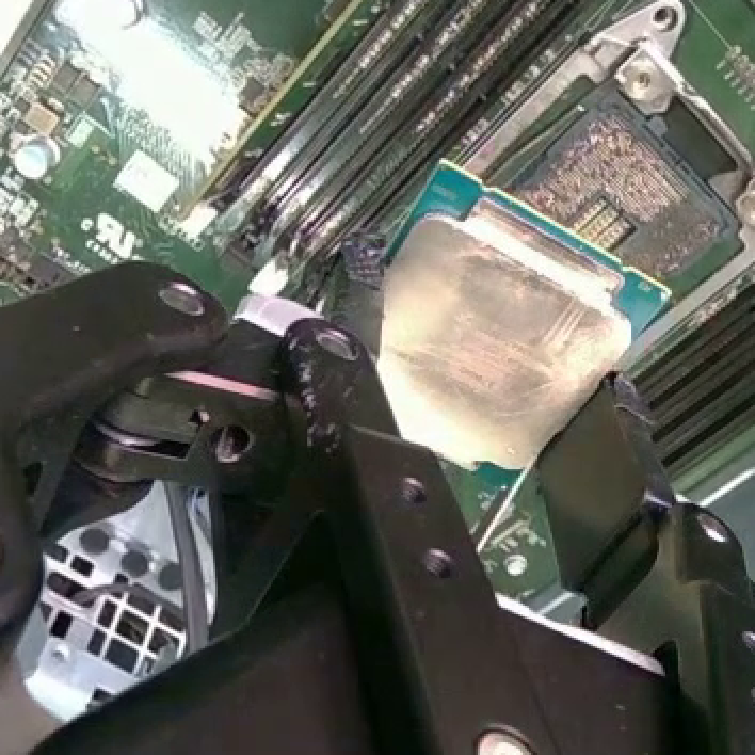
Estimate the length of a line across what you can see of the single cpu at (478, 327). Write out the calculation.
Real size: about 4.2 cm
Endpoints: (385, 271), (590, 394)
Size in pixels = sqrt((590 - 385)^2 + (394 - 271)^2) = 239 px
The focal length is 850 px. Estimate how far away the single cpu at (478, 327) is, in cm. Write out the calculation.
Depth = focal length * real size / size in pixels = 850 * 4.2 / 239 = 14.9 cm
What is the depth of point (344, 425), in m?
0.096
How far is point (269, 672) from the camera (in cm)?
6.8
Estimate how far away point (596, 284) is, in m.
0.140
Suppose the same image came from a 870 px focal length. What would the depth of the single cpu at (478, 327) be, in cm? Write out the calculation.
Depth = focal length * real size / size in pixels = 870 * 4.2 / 239 = 15.3 cm
